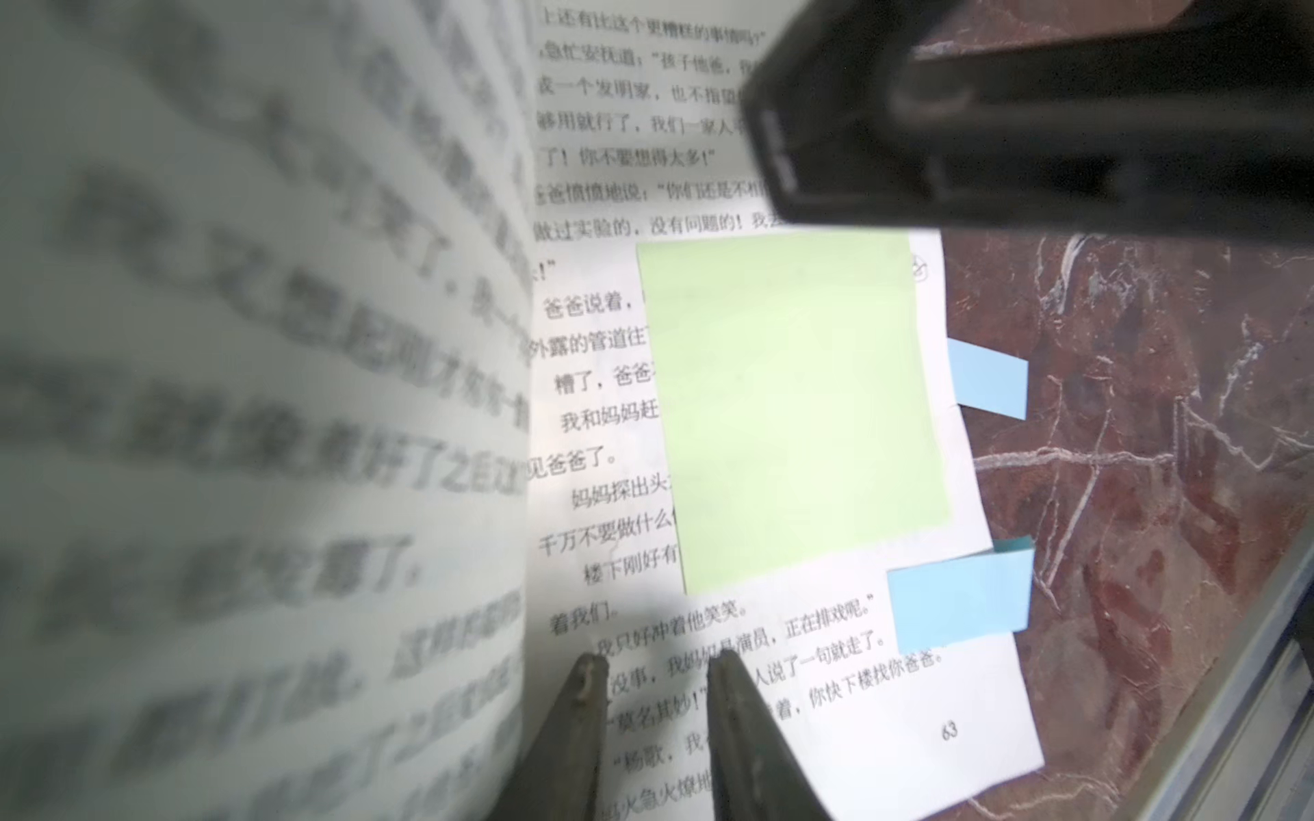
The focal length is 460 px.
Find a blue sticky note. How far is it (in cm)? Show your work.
Position in the image: (987, 371)
Edge pixels: (979, 408), (993, 351)
Span in pixels = sqrt((993 - 979)**2 + (408 - 351)**2) = 59 px
Real span ~ 2.1 cm
Distance from the camera = focal length * real span / span in pixels = 460 * 2.1 / 59 = 16.4 cm
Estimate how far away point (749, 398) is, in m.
0.13
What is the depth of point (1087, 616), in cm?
17.1
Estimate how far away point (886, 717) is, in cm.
13.3
